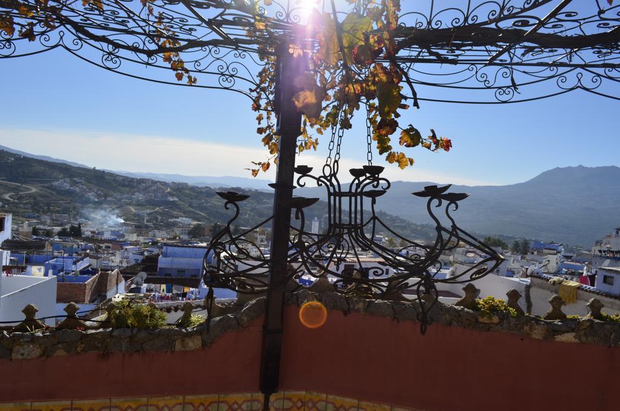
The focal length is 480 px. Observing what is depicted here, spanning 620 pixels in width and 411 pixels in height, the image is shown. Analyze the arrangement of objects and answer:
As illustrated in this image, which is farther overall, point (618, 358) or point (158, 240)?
point (158, 240)

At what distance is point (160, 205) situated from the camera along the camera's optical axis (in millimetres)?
76125

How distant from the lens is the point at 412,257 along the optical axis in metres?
2.96

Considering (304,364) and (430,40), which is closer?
(430,40)

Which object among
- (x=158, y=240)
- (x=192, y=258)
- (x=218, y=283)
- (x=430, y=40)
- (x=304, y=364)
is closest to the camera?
(x=218, y=283)

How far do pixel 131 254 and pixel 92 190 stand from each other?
4834 centimetres

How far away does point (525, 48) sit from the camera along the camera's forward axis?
3.01m

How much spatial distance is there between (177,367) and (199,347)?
18cm

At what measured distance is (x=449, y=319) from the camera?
3.39m

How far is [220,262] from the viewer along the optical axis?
2.60m

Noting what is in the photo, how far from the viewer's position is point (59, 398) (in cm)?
294

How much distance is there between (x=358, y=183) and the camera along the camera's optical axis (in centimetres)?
219

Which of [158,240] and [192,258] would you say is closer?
[192,258]

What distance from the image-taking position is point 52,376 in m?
2.94

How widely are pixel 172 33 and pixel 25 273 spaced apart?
15.0m

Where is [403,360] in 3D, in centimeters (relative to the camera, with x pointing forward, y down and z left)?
(333, 108, -65)

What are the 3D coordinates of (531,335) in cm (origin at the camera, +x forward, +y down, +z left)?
(341, 93, -158)

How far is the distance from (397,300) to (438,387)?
0.66 meters

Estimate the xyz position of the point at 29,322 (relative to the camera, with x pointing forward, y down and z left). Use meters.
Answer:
(3.08, 0.75, 1.81)

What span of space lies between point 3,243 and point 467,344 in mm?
30083

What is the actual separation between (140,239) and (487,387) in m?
53.3

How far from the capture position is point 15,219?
55.1 meters

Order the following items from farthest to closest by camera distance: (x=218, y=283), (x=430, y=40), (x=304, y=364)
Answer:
(x=304, y=364) → (x=430, y=40) → (x=218, y=283)
